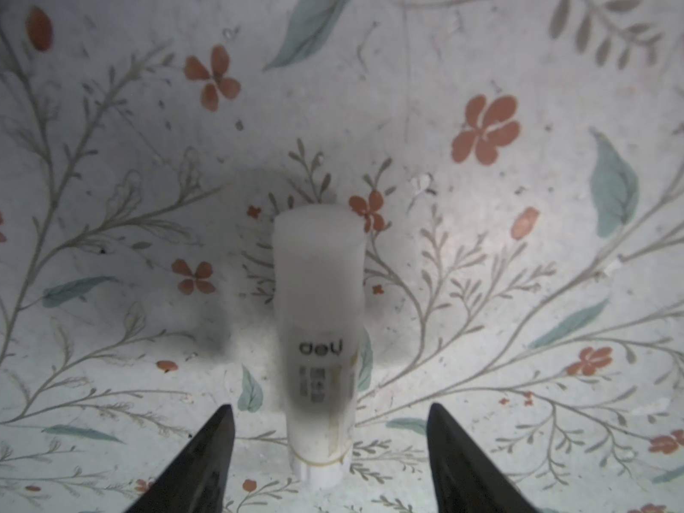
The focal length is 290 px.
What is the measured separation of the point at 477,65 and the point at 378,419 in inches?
4.86

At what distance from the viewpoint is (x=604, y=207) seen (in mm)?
86

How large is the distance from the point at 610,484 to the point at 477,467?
15.0 centimetres

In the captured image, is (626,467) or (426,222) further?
(626,467)

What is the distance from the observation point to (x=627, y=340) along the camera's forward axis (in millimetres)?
110

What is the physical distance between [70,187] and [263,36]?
0.219ft

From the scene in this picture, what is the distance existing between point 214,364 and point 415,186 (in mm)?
95

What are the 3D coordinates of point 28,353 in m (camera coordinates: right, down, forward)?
(-0.120, 0.035, 0.104)

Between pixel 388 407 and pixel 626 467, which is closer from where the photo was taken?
pixel 388 407

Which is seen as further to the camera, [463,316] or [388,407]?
[388,407]

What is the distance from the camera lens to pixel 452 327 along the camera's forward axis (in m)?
0.104

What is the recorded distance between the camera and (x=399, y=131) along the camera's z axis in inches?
2.95

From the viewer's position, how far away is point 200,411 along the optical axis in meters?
0.121

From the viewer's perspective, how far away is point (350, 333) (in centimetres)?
7.7

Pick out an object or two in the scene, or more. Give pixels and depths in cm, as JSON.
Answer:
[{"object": "small white cylindrical stick", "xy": [319, 319], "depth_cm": 7.0}]

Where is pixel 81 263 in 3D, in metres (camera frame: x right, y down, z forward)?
(-0.083, 0.002, 0.088)

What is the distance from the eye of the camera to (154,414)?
4.78 inches

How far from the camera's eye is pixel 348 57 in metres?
0.067
